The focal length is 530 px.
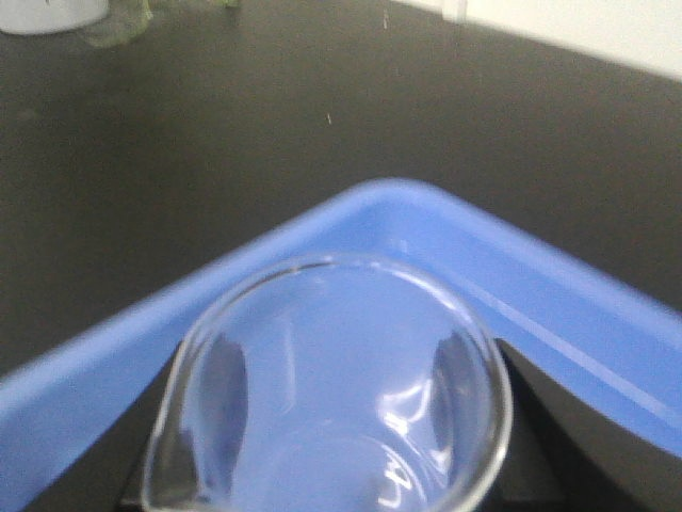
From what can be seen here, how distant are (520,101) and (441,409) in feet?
1.456

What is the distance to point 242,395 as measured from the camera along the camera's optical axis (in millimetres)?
111

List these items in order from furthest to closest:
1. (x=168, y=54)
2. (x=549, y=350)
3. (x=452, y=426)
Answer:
(x=168, y=54), (x=549, y=350), (x=452, y=426)

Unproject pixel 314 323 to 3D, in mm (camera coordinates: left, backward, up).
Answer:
(6, -116, -19)

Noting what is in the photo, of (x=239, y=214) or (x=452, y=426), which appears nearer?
(x=452, y=426)

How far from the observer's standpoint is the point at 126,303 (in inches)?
11.43

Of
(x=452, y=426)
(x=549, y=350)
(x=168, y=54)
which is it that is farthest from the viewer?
(x=168, y=54)

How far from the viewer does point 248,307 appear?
11.1 cm

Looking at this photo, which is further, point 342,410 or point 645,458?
point 342,410

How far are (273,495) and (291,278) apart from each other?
1.79 inches

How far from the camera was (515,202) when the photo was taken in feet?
1.205

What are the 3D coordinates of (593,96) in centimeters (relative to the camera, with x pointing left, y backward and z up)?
(-23.7, -49.9, 13.3)

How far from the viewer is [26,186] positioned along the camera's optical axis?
0.390 meters

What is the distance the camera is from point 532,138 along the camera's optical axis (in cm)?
44.1

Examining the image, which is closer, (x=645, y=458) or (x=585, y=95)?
(x=645, y=458)

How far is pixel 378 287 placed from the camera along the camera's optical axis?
0.118 meters

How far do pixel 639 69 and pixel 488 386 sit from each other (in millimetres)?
555

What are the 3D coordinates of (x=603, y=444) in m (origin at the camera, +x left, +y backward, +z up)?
(-0.037, -0.075, -0.029)

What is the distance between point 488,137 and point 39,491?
0.385m

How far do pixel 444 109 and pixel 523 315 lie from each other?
267mm

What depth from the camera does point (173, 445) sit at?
8.5 cm

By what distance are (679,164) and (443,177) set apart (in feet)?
0.594

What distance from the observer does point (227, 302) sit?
11.0cm
